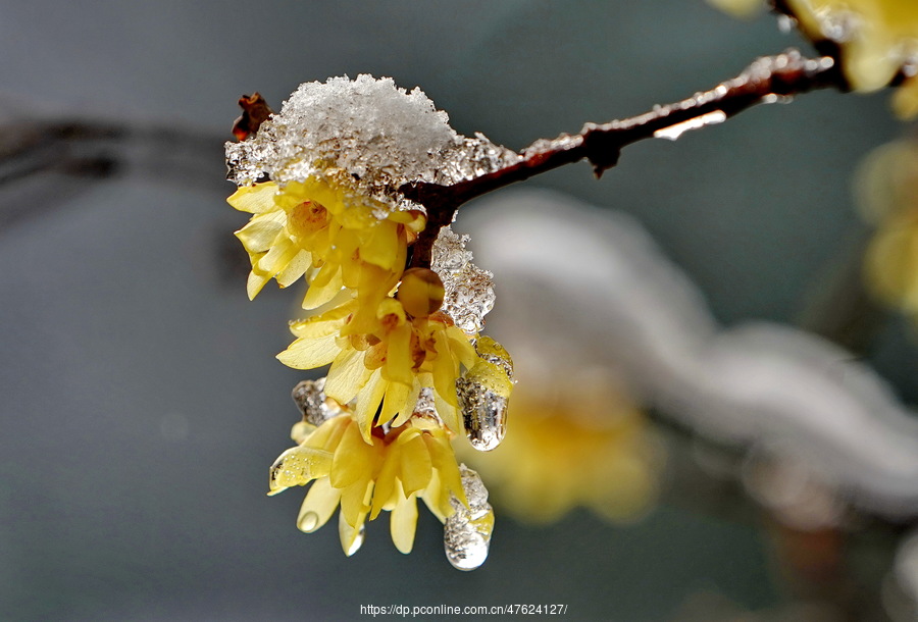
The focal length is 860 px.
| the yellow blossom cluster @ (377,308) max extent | 6.3 cm |
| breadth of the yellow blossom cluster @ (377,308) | 3.0 cm |
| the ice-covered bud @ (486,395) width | 0.7 cm |
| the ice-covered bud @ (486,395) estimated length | 1.4 cm |
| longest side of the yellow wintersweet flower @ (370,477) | 2.5 cm |
